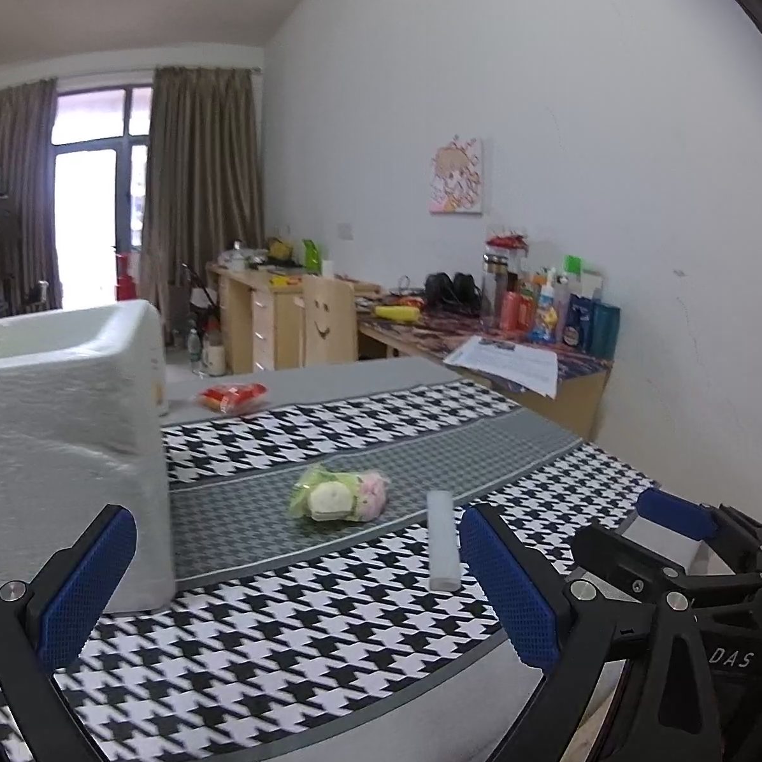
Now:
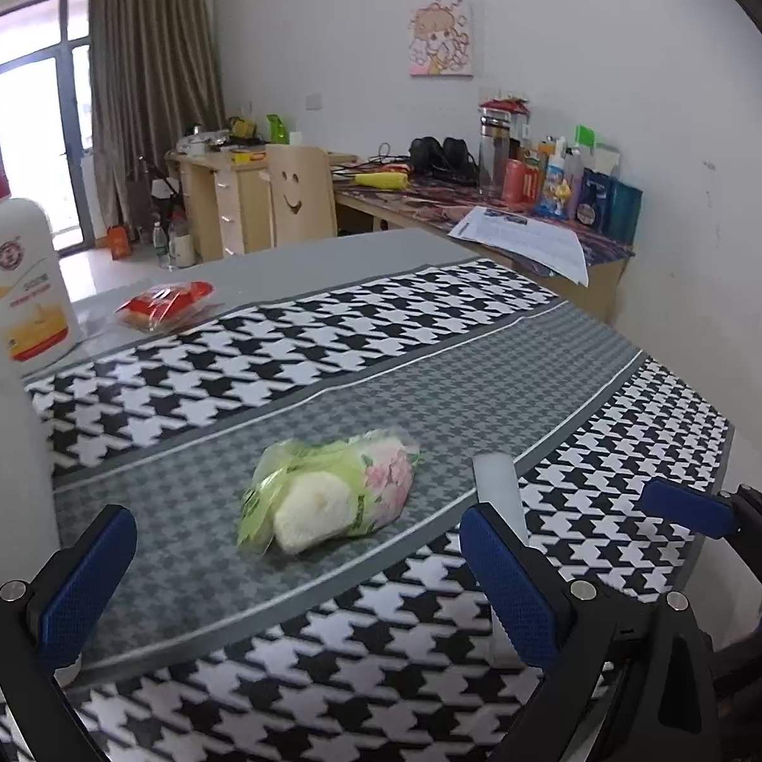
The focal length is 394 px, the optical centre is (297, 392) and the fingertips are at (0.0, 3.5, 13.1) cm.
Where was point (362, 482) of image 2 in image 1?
[356, 489]
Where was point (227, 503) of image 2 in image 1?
[277, 506]
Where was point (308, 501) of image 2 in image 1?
[327, 492]
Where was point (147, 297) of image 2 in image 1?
[219, 389]
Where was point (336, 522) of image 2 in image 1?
[341, 506]
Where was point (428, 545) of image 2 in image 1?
[394, 532]
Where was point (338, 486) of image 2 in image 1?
[343, 488]
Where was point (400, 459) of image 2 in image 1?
[379, 483]
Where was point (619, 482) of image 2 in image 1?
[534, 514]
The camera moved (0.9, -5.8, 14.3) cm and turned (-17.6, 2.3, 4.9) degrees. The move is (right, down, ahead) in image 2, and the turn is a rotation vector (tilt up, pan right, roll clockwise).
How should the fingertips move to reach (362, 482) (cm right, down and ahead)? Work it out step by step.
In image 1: (356, 489)
Lens distortion: small
With the camera's turn undone = (356, 489) rotated by (17.6, -2.3, -4.9) degrees = (341, 361)
Shift in y = 361 - 482 = -121 px
Pixels from centre = 361 - 392 = -31 px
Depth = (focal length · move down - pixels from centre · move ahead) / shift = (394 · (-5.8) - (-31) · 14.3) / (-121) = (-2285.2 - (-443.3)) / (-121) = -1841.9 / (-121) = 15.2 cm
Right of the camera = (x - centre x) · depth / focal length = (362 - 297) · 15.2 / 394 = 2.5 cm
Down from the camera = (y - centre y) · depth / focal length = (482 - 392) · 15.2 / 394 = 3.5 cm
From the fingertips = (right, down, depth) - fingertips = (2.5, 3.5, 15.2) - (0.0, 3.5, 13.1) = (2.5, 0.0, 2.1) cm
Is that point where the fingertips would close? no
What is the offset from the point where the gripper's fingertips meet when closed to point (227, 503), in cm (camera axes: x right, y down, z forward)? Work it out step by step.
In image 1: (277, 506)
Lens distortion: small
With the camera's turn undone = (277, 506) rotated by (17.6, -2.3, -4.9) degrees = (266, 384)
Shift in y = 384 - 503 = -119 px
Pixels from centre = 384 - 392 = -8 px
Depth = (focal length · move down - pixels from centre · move ahead) / shift = (394 · (-5.8) - (-8) · 14.3) / (-119) = (-2285.2 - (-114.4)) / (-119) = -2170.8 / (-119) = 18.2 cm
Right of the camera ≈ -3.4 cm
Down from the camera ≈ 5.3 cm
From the fingertips = (right, down, depth) - fingertips = (-3.4, 5.3, 18.2) - (0.0, 3.5, 13.1) = (-3.4, 1.8, 5.1) cm
Is that point where the fingertips would close? no
